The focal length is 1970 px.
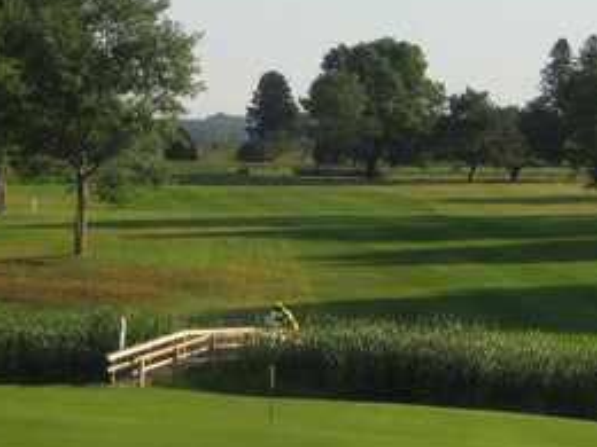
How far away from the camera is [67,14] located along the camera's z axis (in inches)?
3060

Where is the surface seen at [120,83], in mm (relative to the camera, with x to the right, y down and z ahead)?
(-6943, -5464, 76715)

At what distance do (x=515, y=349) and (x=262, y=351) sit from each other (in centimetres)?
537

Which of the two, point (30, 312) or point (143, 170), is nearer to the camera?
point (30, 312)

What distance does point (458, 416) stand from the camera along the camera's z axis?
29.9 metres

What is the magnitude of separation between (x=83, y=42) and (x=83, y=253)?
8.25 m

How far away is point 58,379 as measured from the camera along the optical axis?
41.5 m

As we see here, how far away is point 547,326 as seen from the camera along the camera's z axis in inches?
2420

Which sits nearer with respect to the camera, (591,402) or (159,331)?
(591,402)

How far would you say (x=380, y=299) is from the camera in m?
65.7

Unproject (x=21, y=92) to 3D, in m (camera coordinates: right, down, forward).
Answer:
(-10.80, -5.11, 76.71)

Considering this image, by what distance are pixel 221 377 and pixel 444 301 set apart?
1000 inches

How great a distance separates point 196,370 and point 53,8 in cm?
3989

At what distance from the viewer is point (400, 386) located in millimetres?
39169

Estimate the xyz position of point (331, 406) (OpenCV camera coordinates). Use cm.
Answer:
(51, 281, 3023)

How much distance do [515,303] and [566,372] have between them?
93.5ft

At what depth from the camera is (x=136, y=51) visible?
76402 mm

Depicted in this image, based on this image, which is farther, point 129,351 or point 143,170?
point 143,170

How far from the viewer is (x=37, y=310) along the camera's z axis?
6283cm

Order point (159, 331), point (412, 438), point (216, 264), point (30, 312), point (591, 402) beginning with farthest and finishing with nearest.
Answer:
point (216, 264) → point (30, 312) → point (159, 331) → point (591, 402) → point (412, 438)

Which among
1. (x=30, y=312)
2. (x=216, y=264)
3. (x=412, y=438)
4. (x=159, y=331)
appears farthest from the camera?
(x=216, y=264)

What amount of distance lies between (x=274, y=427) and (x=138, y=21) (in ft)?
174

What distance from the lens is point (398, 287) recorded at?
69723 millimetres
